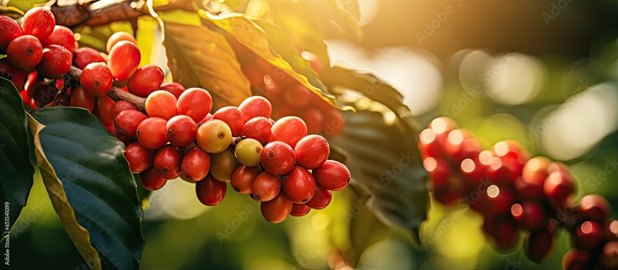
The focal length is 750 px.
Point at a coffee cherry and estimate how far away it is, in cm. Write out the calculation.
Pixel: (123, 60)
Edges: (121, 81), (126, 40)
Span in pixels = sqrt((126 - 121)^2 + (81 - 40)^2) = 41 px
Real span: about 1.6 cm
Distance = focal length * real span / span in pixels = 750 * 1.6 / 41 = 29.3 cm
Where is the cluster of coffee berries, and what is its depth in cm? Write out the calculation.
Pixel: (230, 151)
Edges: (115, 122), (347, 183)
Span in pixels = sqrt((347 - 115)^2 + (183 - 122)^2) = 240 px
Real span: about 8.9 cm
Distance = focal length * real span / span in pixels = 750 * 8.9 / 240 = 27.8 cm
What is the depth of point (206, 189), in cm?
28.9
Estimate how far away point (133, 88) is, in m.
0.30
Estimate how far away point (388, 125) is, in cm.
40.7
